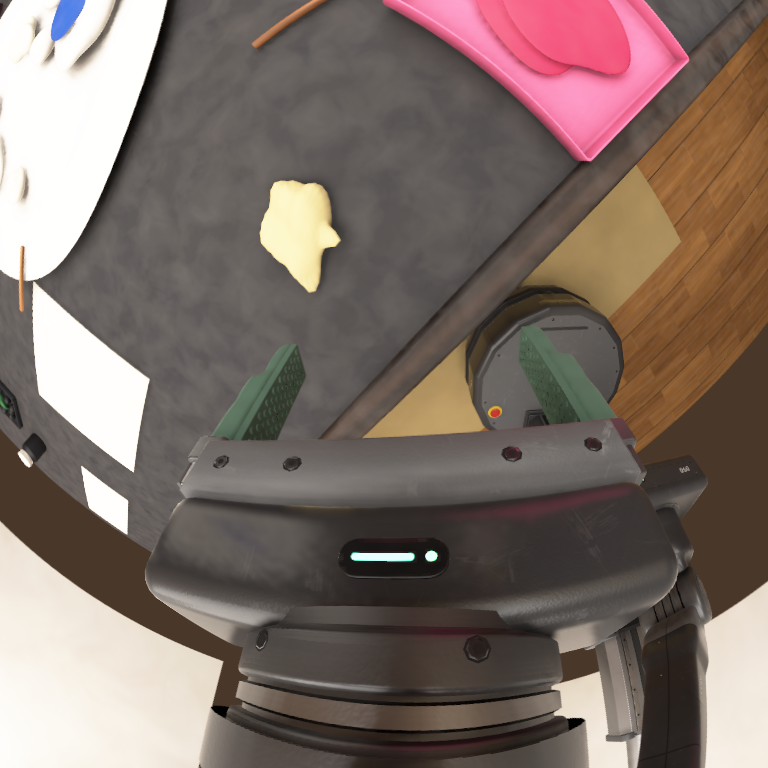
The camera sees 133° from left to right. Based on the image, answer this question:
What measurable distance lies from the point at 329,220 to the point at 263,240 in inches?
2.99

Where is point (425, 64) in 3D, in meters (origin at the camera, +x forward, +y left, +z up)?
(0.214, -0.040, 0.310)

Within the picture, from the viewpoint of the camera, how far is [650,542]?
42 millimetres

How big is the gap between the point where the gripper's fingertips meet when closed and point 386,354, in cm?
23.9

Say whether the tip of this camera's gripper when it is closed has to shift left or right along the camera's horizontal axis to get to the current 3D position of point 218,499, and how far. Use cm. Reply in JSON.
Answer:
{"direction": "left", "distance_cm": 5.2}

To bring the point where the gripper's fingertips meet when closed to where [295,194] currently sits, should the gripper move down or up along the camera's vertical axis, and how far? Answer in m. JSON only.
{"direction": "up", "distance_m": 0.170}

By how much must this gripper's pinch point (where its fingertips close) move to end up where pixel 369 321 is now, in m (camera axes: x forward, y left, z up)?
(0.215, 0.029, 0.056)

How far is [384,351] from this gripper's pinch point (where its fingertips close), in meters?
0.238

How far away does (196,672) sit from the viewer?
3.093 feet

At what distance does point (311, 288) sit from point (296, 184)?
116 millimetres

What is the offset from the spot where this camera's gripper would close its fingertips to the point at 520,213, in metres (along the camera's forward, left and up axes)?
(0.132, -0.130, 0.161)

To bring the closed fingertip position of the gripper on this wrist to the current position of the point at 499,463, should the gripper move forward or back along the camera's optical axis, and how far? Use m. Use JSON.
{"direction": "back", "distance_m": 0.096}

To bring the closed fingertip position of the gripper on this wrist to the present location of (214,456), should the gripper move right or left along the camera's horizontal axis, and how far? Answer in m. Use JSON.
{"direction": "left", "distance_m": 0.058}

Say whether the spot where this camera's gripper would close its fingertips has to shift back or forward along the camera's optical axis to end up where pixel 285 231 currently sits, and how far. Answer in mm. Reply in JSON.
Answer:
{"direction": "forward", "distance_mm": 143}

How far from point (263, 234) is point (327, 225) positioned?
0.239 ft

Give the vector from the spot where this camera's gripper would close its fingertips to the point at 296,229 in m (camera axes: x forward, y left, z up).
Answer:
(0.135, 0.099, 0.137)

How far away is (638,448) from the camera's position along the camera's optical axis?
1451 mm

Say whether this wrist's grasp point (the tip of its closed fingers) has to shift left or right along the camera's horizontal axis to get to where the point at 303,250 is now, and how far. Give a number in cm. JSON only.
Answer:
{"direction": "left", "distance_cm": 9.5}

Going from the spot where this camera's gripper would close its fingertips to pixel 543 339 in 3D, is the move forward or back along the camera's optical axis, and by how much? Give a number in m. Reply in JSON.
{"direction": "back", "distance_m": 0.027}

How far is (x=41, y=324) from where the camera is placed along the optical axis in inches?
15.51
